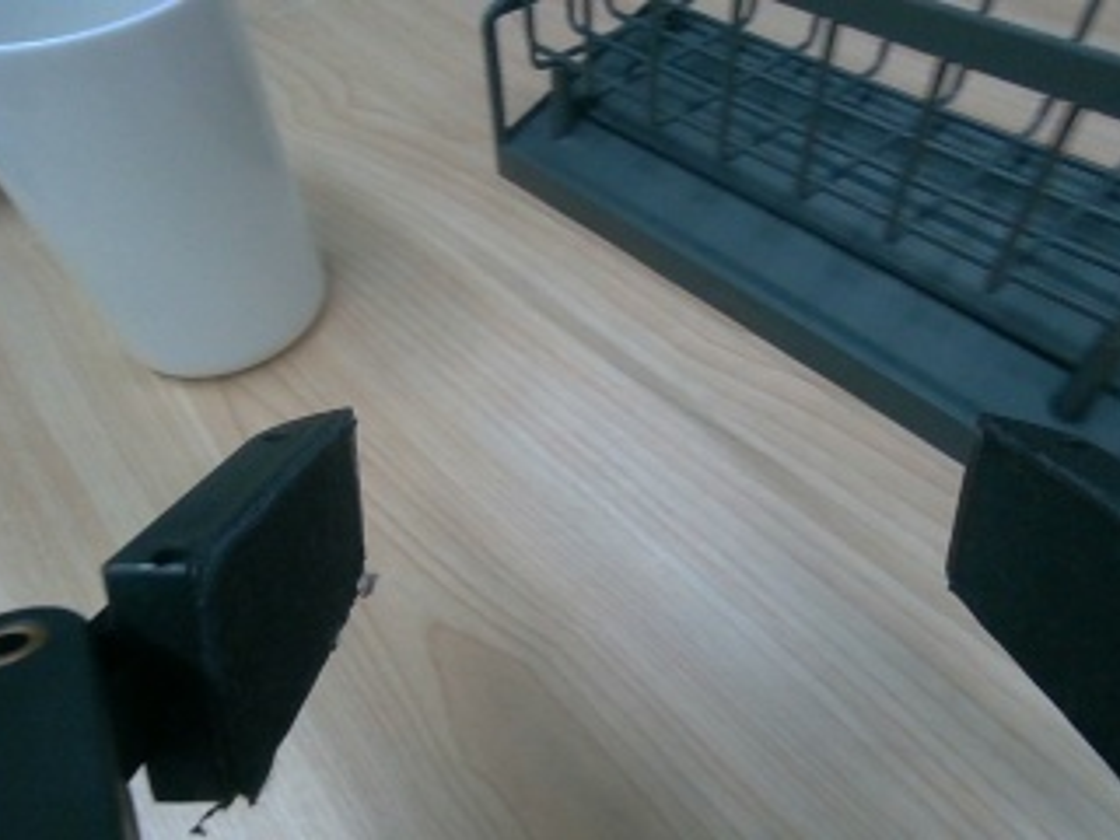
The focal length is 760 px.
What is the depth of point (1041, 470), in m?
0.080
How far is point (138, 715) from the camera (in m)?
0.064
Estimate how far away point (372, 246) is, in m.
0.271
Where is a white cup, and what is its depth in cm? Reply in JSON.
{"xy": [99, 92], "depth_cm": 16.2}
